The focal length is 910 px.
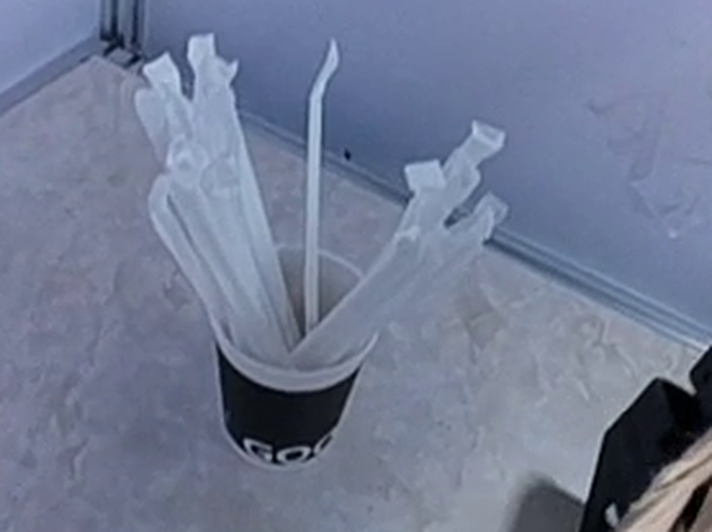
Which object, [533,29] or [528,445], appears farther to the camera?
[533,29]

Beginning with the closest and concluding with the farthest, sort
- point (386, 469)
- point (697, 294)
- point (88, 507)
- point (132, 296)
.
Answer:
point (88, 507)
point (386, 469)
point (132, 296)
point (697, 294)

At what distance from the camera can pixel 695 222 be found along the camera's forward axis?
2.187 ft

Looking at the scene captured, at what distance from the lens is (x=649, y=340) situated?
2.069ft

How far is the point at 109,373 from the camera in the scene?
0.543 m

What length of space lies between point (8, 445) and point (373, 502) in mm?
214

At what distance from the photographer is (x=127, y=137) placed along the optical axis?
0.703 meters

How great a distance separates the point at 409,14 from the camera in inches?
27.12

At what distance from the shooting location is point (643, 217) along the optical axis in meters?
0.687

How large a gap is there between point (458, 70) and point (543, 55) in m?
0.074

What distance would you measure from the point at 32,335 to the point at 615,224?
44.6cm

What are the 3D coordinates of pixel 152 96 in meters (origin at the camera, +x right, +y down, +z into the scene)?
(-0.090, -0.073, 0.390)

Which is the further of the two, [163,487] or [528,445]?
[528,445]

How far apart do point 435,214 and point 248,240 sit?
80mm

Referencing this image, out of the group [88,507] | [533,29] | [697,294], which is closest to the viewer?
[88,507]

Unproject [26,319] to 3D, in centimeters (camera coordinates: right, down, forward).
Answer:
(-21.3, 3.5, 56.3)

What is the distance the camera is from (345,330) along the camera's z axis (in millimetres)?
420

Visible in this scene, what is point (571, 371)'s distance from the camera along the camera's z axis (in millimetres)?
600

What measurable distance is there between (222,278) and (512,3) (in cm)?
36.4

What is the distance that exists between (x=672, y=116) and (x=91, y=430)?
0.450 metres

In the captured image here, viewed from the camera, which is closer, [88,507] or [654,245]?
[88,507]

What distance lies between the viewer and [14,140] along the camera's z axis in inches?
26.87

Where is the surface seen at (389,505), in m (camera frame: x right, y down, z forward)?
(0.017, 0.136, 0.509)
